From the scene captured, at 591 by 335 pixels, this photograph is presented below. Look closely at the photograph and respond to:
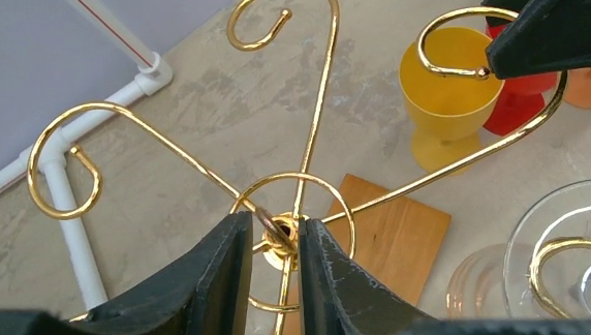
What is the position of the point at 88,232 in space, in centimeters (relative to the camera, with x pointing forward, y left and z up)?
(57.8, 26.8, -8.3)

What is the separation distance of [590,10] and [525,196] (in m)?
0.369

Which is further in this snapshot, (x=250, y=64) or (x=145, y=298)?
(x=250, y=64)

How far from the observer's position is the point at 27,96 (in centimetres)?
56.6

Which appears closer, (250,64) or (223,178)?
(223,178)

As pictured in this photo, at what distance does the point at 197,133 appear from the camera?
23.05 inches

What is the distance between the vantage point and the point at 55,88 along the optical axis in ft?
1.908

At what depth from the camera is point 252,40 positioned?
2.009ft

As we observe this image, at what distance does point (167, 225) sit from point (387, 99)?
1.021 feet

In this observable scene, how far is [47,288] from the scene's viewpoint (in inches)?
22.32

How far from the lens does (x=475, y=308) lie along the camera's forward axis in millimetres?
442

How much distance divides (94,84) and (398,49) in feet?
1.365

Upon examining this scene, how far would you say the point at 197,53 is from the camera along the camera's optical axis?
2.060ft

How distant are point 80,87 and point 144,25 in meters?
0.123

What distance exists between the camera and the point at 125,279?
544 mm

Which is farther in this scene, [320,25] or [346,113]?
[320,25]

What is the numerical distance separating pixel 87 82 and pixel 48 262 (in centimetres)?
24.3

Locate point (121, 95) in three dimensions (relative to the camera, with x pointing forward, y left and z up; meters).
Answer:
(0.604, 0.240, 0.099)

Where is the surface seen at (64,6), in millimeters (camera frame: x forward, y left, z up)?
(506, 271, 188)

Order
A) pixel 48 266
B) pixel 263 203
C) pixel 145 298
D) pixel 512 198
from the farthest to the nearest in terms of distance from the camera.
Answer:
pixel 48 266, pixel 263 203, pixel 512 198, pixel 145 298

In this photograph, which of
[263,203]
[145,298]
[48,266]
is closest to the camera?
[145,298]

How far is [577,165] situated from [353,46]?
0.951 ft

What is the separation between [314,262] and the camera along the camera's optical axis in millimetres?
98
